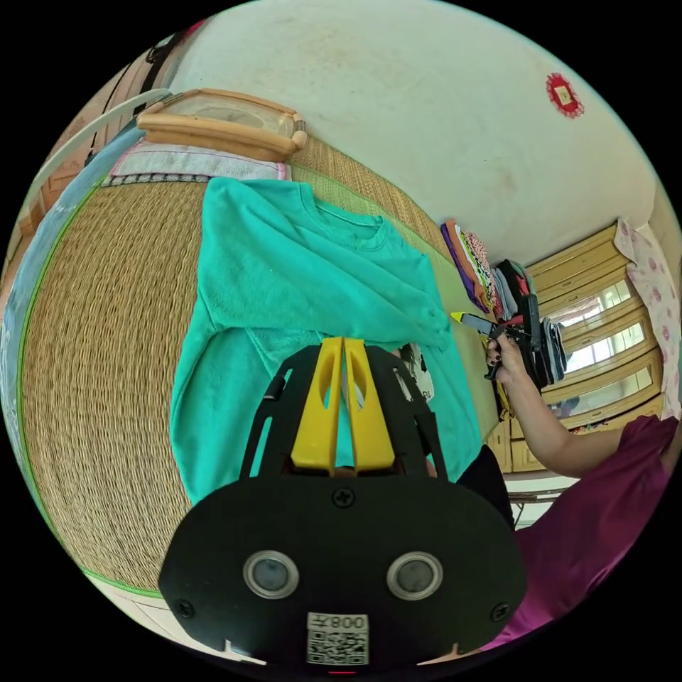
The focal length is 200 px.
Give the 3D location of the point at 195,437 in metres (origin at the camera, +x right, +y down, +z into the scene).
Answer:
(-0.154, 0.095, 0.158)

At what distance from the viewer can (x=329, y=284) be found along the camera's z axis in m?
0.296

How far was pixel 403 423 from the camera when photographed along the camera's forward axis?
0.240ft

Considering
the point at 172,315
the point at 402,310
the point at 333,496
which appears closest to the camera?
the point at 333,496

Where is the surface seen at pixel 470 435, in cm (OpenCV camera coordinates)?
(37.9, 27.2, 49.3)

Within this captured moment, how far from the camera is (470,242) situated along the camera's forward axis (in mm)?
919

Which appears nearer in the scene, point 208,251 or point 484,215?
point 208,251

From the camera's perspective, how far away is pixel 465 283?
0.929 meters

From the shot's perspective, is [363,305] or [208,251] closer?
[208,251]

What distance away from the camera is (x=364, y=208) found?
515mm

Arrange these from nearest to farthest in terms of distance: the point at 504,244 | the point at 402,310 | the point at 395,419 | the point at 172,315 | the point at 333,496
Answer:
the point at 333,496
the point at 395,419
the point at 172,315
the point at 402,310
the point at 504,244

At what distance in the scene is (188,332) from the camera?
0.176 metres

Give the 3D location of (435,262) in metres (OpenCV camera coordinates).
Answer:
(0.381, -0.345, 0.744)

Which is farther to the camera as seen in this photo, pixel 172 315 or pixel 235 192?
pixel 235 192

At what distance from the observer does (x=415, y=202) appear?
0.880 metres

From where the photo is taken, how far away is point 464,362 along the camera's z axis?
1.988 ft

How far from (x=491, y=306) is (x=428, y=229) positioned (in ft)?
2.129

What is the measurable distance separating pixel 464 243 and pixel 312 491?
1276 millimetres

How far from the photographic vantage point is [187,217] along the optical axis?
0.207 m

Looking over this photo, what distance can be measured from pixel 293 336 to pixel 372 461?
207mm

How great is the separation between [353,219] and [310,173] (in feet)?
0.606

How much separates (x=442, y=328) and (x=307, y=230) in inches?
17.34

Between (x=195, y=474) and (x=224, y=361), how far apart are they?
0.129 meters
